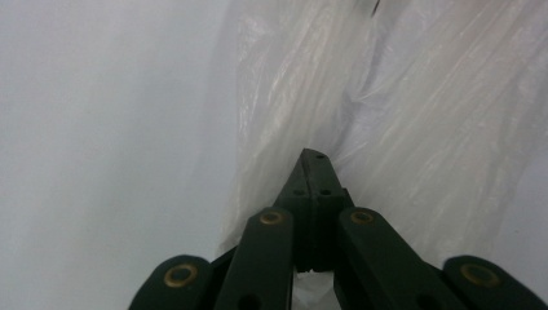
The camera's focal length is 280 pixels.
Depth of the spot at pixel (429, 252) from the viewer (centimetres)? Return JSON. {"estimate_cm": 9.4}
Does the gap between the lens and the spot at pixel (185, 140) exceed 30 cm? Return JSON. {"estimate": false}
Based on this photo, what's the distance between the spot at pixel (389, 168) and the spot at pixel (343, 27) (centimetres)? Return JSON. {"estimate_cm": 5.5}
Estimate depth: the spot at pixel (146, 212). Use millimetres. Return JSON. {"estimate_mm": 128}
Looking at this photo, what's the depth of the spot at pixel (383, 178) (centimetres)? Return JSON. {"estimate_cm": 10.0}
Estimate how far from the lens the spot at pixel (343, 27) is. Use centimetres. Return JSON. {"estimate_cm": 10.6}
